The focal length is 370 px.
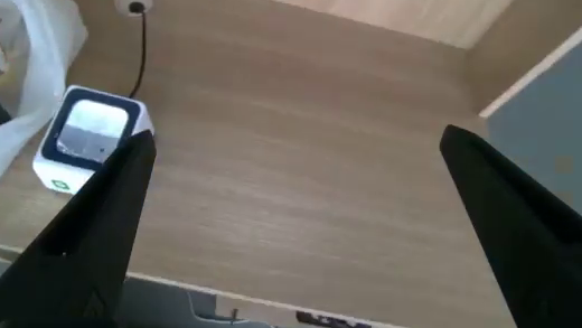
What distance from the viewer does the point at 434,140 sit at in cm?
57.7

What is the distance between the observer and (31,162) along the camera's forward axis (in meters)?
0.447

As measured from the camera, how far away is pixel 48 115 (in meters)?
0.442

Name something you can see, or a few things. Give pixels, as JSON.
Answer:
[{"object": "scanner", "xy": [90, 139]}]

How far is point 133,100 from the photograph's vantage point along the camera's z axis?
0.454m

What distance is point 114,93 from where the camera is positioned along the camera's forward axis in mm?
478

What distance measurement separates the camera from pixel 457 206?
0.536 metres
